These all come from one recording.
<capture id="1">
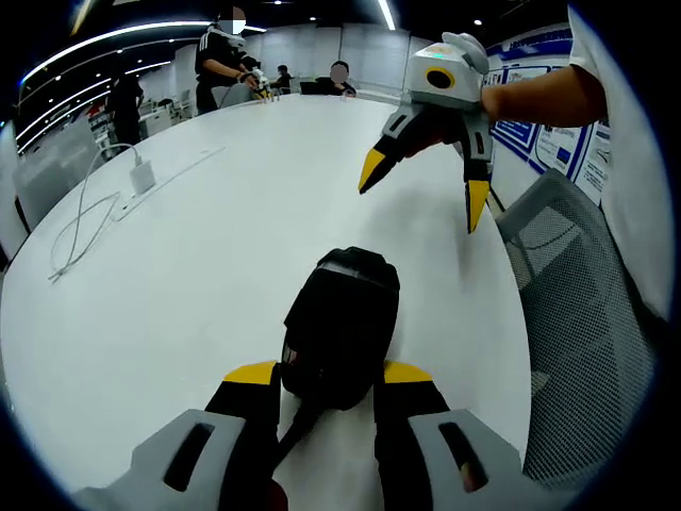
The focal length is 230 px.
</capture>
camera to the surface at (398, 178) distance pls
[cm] 37.2 centimeters
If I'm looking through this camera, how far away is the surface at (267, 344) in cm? 15.4 centimeters
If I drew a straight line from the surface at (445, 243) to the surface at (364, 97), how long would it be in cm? 320.8 centimeters
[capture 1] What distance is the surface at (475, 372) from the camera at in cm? 14.5 centimeters
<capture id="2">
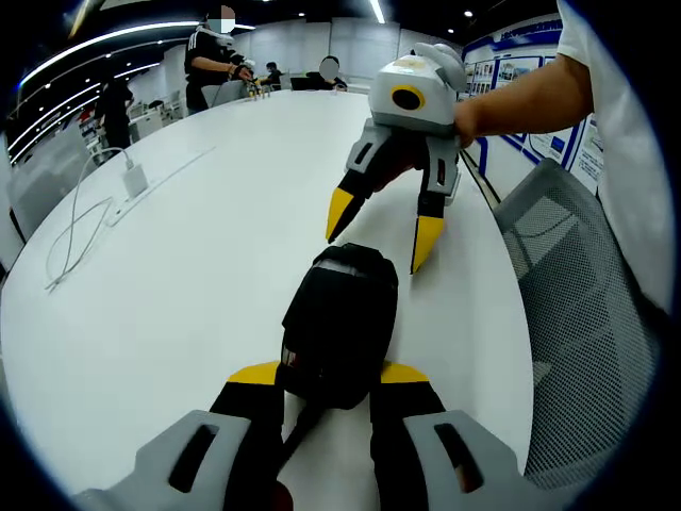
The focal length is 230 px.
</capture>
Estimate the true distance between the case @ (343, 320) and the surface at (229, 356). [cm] 11.0 centimeters
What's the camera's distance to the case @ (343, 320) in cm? 8.4 centimeters
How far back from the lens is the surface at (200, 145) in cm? 44.0 centimeters
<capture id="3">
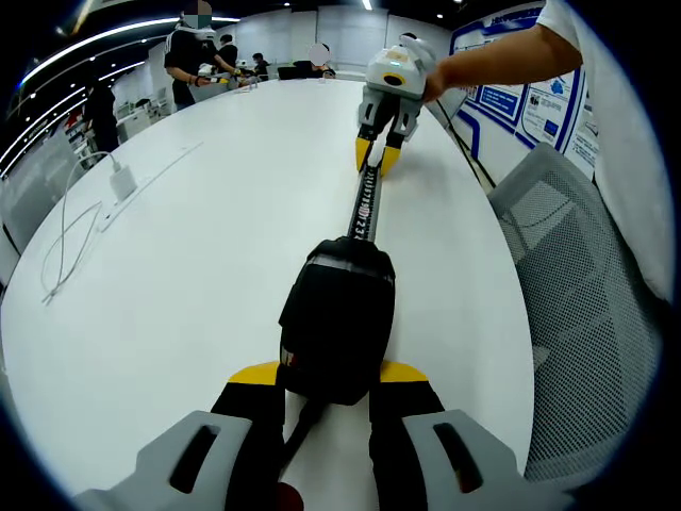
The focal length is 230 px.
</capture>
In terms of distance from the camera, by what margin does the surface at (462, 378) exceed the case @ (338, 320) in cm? 5.4 centimeters
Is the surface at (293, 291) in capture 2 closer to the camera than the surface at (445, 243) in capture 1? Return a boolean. true
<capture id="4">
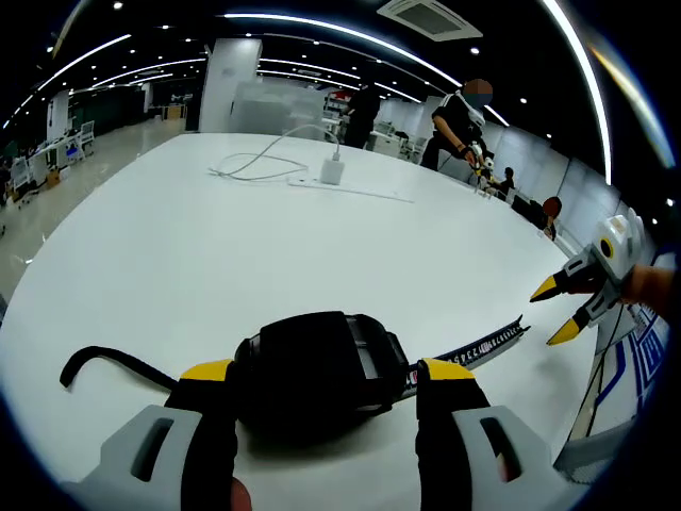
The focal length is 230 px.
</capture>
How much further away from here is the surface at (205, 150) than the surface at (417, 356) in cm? 34.7 centimeters
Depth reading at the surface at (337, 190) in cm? 44.8 centimeters
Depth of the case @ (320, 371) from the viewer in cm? 7.3 centimeters
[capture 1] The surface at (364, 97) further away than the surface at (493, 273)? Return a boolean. true
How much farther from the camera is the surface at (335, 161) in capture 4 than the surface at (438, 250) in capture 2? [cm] 19.3 centimeters
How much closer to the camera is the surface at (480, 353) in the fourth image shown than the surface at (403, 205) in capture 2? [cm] 11.2 centimeters
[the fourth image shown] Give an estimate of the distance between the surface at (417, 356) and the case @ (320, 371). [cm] 14.2 centimeters
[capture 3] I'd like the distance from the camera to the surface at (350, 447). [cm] 10.6 centimeters
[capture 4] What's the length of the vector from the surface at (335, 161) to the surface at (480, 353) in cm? 41.4 centimeters
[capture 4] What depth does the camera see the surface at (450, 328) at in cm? 21.5 centimeters
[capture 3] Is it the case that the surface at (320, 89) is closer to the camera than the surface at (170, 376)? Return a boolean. false
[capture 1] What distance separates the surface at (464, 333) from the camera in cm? 17.1 centimeters
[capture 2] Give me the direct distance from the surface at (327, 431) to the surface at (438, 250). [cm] 21.2 centimeters
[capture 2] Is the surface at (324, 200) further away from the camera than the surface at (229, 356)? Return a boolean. true
